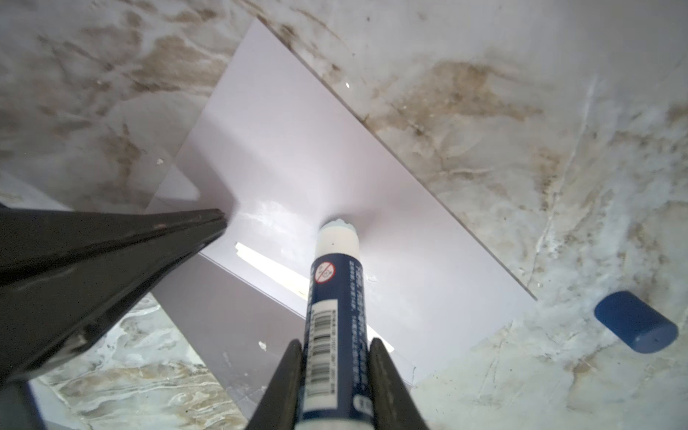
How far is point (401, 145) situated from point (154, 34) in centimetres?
11.3

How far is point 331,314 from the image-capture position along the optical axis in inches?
3.68

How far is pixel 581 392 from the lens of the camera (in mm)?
218

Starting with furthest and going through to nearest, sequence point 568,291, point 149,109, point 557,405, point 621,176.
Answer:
point 557,405, point 568,291, point 621,176, point 149,109

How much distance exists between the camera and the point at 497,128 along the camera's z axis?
120 millimetres

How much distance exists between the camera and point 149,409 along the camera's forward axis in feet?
0.668

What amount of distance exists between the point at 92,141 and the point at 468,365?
27.0 centimetres

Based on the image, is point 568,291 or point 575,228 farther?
point 568,291

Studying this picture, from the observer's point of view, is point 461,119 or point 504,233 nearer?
point 461,119

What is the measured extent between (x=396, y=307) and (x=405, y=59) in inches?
5.27

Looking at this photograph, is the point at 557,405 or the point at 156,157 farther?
the point at 557,405

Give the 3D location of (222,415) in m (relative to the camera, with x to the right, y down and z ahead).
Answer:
(-0.105, 0.161, 0.212)

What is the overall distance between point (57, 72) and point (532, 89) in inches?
8.12

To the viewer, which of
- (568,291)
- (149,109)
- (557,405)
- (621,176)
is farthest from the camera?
(557,405)

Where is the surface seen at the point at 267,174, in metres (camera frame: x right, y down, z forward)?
(-0.039, -0.019, 0.123)

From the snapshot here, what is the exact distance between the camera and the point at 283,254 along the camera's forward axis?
0.144 m

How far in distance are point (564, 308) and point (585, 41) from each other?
153mm

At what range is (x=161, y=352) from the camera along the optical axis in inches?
6.88

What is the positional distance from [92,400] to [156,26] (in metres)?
0.268

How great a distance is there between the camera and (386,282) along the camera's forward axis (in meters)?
0.156

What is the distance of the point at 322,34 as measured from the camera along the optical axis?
10.0cm

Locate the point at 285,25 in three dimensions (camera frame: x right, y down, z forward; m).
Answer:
(-0.023, -0.072, 0.098)

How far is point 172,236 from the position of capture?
0.102 metres
